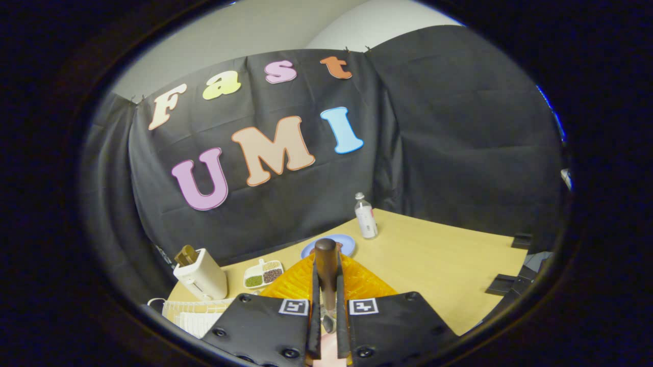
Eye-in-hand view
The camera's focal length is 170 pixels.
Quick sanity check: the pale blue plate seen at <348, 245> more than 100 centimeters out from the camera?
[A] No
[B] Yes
A
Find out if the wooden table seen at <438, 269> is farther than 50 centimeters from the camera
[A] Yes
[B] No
B
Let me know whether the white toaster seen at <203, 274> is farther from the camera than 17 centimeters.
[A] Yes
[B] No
A
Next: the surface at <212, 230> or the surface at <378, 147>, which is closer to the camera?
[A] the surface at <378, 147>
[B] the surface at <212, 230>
B
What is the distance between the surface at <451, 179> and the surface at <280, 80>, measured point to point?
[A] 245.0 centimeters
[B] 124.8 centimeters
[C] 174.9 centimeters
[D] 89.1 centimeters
B
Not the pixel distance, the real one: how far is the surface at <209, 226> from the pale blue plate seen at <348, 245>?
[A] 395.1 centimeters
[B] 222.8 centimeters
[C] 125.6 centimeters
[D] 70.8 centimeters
D
